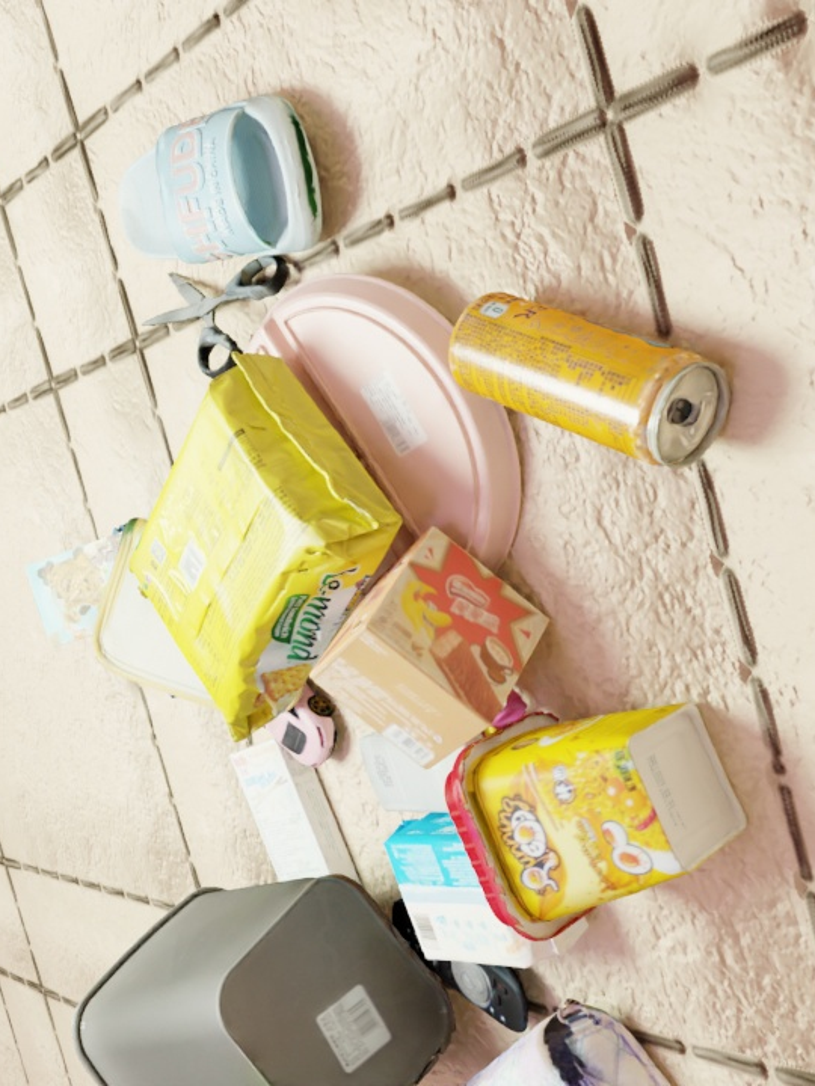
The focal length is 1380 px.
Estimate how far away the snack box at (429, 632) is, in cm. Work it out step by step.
Edges: (495, 575), (370, 730)
Physical size ≈ 12.0 cm
Size in pixels = √((495 − 370)² + (730 − 575)²) = 199 px
Depth = focal length × physical size ÷ size in pixels = 1380 × 12.0 ÷ 199 = 83.2 cm
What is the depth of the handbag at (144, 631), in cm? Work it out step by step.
Edges: (134, 519), (204, 705)
Physical size ≈ 15.0 cm
Size in pixels = √((204 − 134)² + (705 − 519)²) = 199 px
Depth = focal length × physical size ÷ size in pixels = 1380 × 15.0 ÷ 199 = 104.0 cm
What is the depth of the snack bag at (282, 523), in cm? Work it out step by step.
Edges: (260, 354), (238, 740)
Physical size ≈ 25.4 cm
Size in pixels = √((260 − 238)² + (740 − 354)²) = 387 px
Depth = focal length × physical size ÷ size in pixels = 1380 × 25.4 ÷ 387 = 90.6 cm
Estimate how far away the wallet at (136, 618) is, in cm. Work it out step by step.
Edges: (135, 519), (193, 702)
Physical size ≈ 17.0 cm
Size in pixels = √((193 − 135)² + (702 − 519)²) = 192 px
Depth = focal length × physical size ÷ size in pixels = 1380 × 17.0 ÷ 192 = 122.2 cm
